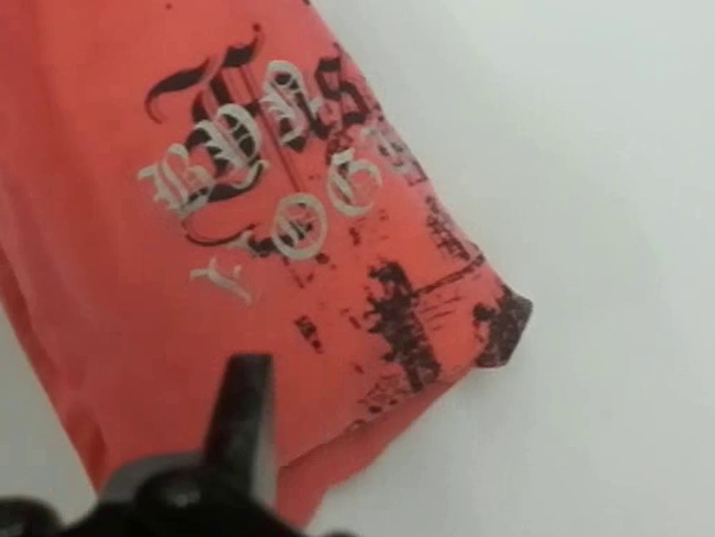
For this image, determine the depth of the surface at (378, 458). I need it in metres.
0.503 m
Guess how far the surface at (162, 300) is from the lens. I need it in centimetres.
40.5 cm
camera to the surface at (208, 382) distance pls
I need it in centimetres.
41.5 cm
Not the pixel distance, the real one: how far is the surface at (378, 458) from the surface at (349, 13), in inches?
8.4 in
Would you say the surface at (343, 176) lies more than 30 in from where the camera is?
no
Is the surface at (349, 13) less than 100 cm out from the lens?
yes
